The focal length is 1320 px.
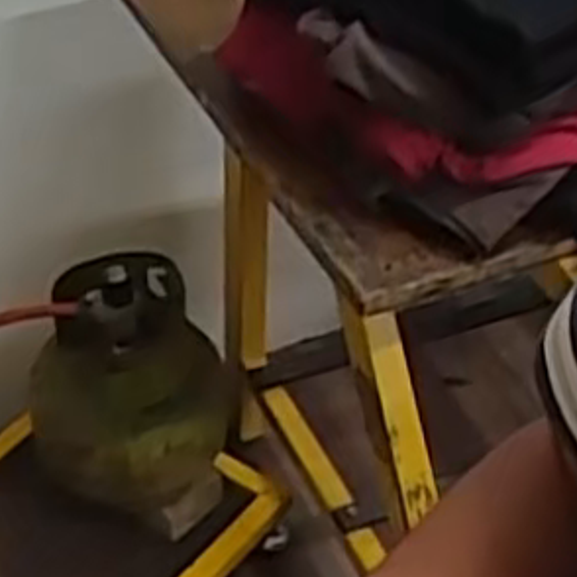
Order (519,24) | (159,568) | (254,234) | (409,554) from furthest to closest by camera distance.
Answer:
(254,234), (159,568), (519,24), (409,554)

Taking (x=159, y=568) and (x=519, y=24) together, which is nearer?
(x=519, y=24)

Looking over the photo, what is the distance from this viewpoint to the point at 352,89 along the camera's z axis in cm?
105.0

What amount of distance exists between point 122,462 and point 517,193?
2.334 ft

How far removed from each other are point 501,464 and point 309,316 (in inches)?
66.57

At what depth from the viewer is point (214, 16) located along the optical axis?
4.858 feet

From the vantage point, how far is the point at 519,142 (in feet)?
3.428

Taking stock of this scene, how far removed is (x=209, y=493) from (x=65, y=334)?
0.307 metres

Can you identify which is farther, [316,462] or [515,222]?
[316,462]

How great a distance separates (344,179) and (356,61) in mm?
91

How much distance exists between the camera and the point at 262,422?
202.8cm

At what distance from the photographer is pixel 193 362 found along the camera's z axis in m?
1.676

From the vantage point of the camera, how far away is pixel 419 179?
3.441ft

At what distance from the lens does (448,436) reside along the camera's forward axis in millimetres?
2086

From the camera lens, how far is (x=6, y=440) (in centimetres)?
180.2

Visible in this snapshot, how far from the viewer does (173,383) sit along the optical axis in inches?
64.54

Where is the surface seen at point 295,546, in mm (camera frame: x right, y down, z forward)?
(10, 374, 1897)

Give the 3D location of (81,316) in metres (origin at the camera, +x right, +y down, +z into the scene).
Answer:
(-0.258, 0.035, 1.632)

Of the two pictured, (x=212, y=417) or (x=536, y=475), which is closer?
(x=536, y=475)

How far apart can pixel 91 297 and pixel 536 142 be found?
0.727m

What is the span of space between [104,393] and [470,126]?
712 mm

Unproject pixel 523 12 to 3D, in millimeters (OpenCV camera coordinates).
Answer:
(174, -205, 1018)

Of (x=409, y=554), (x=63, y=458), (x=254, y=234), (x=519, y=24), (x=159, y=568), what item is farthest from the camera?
(x=254, y=234)
